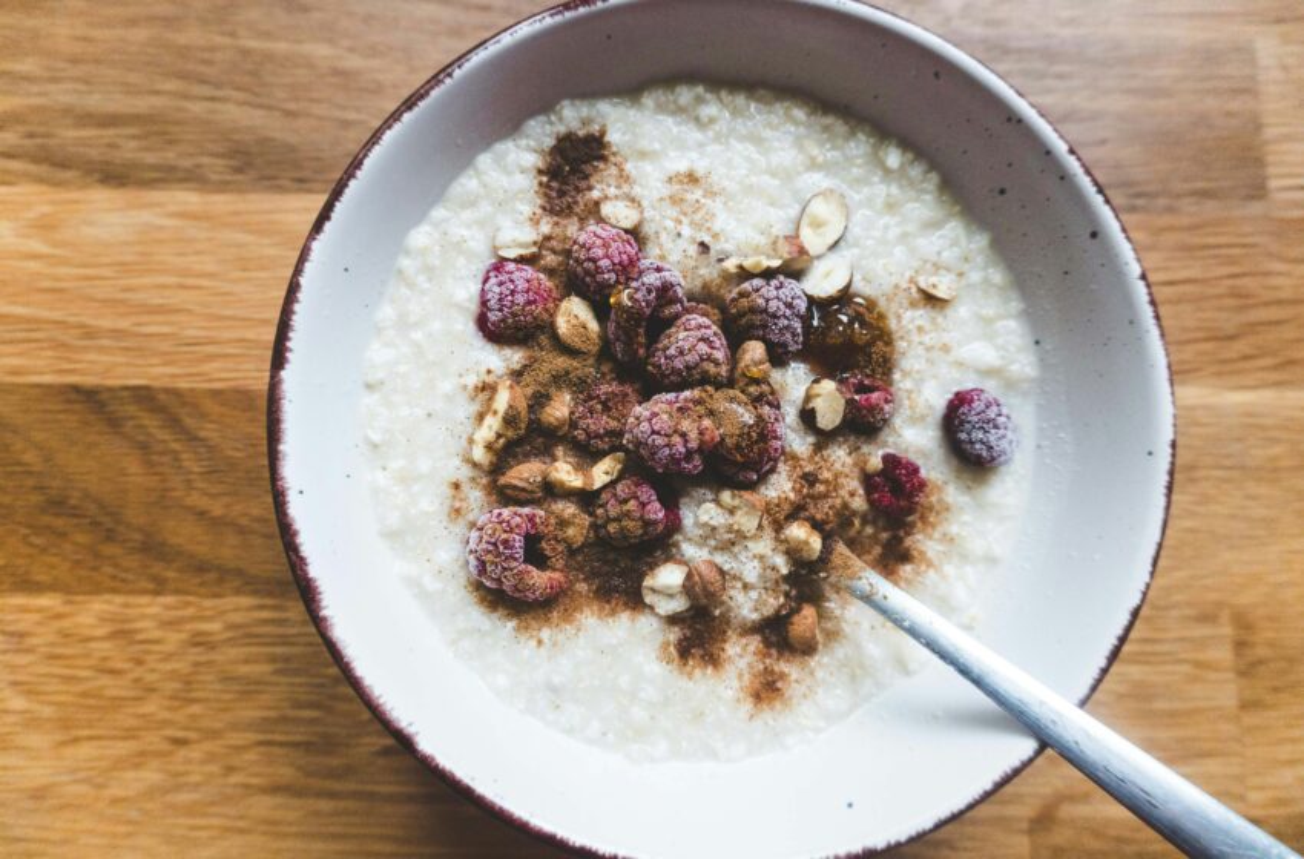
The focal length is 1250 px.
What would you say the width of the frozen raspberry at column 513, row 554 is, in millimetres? Approximately 19 millimetres.
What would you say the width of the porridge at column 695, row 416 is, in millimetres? Approximately 150 millimetres.
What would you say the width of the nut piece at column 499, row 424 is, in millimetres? Approximately 9 millimetres.
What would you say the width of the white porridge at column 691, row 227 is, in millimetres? Approximately 150 millimetres.
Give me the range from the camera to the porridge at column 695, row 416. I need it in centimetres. 26.6 centimetres or so.
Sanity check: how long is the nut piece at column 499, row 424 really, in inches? I'd put the nut piece at column 499, row 424 at 0.7 inches.
